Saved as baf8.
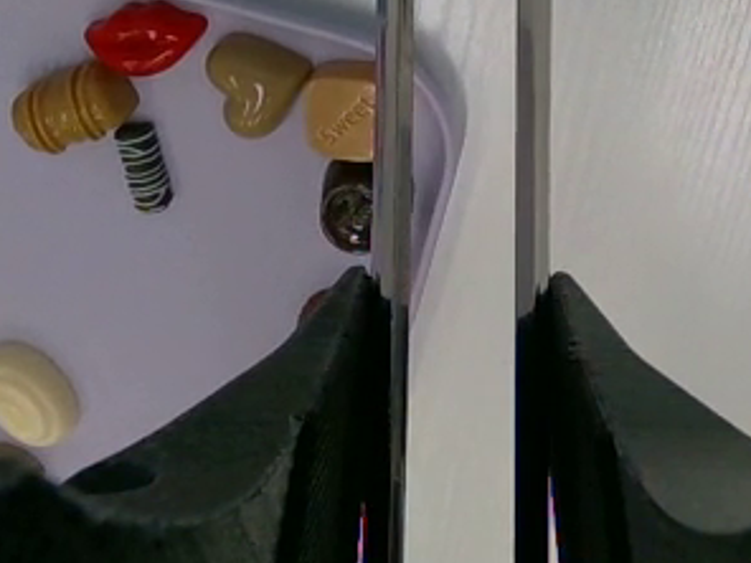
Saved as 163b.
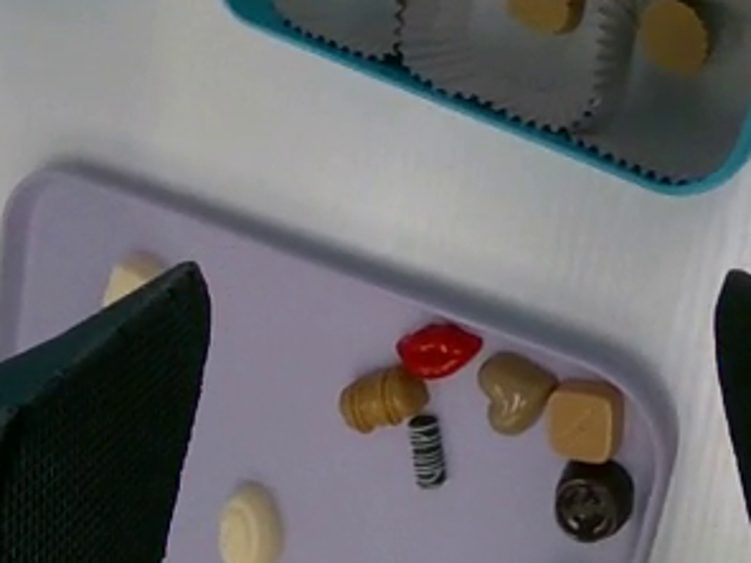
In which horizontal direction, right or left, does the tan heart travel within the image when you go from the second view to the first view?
Left.
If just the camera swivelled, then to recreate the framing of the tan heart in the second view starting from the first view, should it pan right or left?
Left.
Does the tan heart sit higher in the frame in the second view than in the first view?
No.
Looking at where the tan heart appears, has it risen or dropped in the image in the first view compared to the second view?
Risen.
